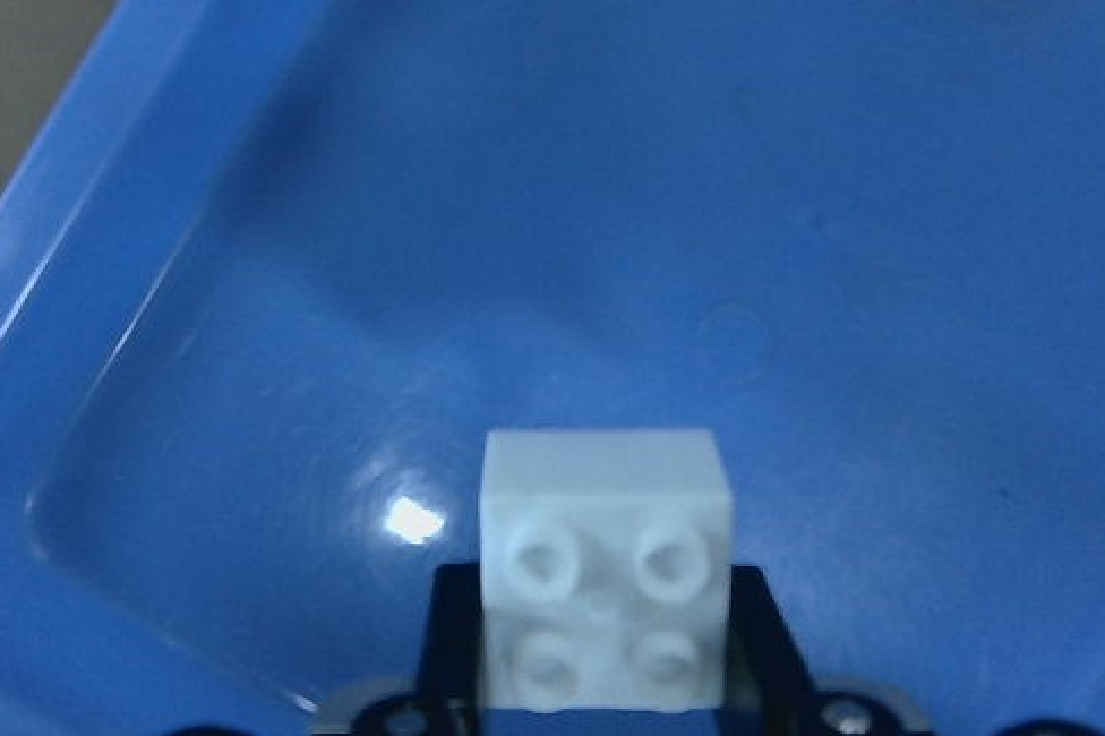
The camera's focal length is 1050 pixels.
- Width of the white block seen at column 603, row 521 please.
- 3.3 centimetres
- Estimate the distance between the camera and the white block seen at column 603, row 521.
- 14.0 centimetres
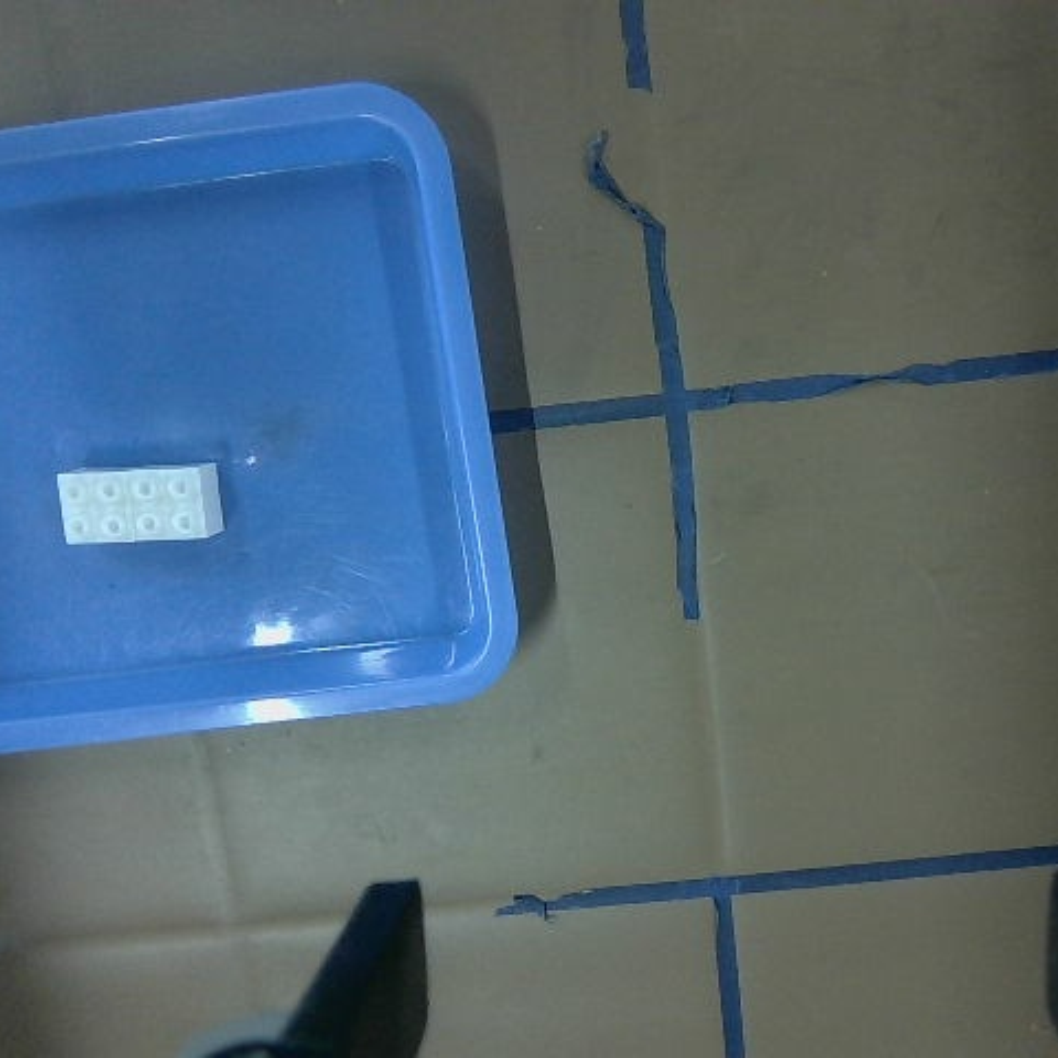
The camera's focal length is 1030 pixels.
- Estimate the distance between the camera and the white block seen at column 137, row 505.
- 45.7 centimetres
